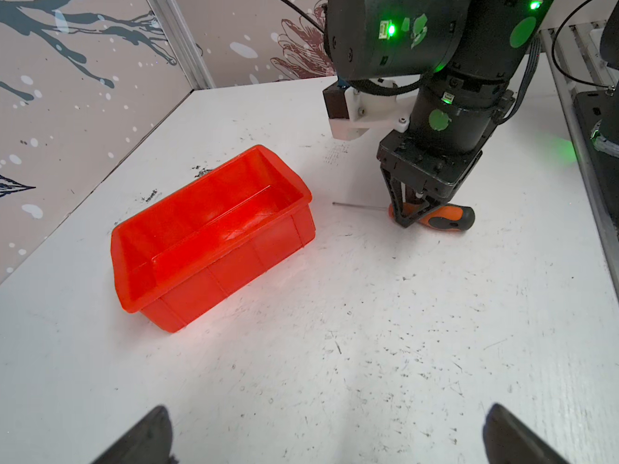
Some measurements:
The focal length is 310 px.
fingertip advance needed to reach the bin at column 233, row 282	20 cm.
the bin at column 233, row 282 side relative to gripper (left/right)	Left.
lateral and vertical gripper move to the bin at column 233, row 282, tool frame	Left by 9 cm / down by 9 cm.
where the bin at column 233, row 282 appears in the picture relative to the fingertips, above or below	Above.
